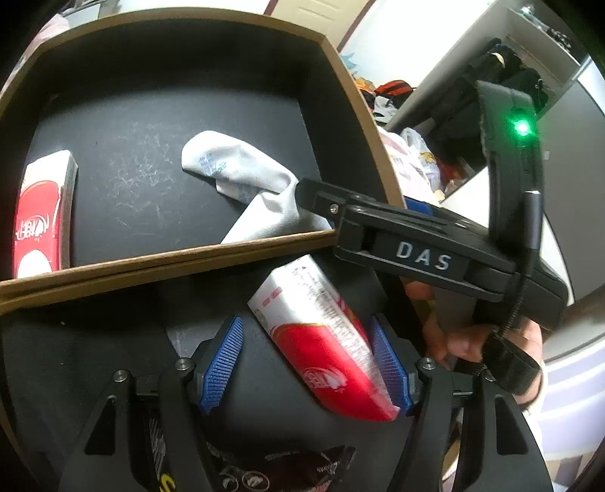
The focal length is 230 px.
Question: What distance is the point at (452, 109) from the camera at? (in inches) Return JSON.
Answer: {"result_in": 38.1}

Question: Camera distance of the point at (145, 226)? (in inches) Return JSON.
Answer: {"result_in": 6.4}

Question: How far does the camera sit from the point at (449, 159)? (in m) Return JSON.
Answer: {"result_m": 1.154}

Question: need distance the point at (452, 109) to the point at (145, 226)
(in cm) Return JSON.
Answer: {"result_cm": 153.6}

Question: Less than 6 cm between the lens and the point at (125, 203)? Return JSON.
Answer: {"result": false}

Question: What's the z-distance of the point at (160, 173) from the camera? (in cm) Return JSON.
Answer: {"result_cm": 17.7}

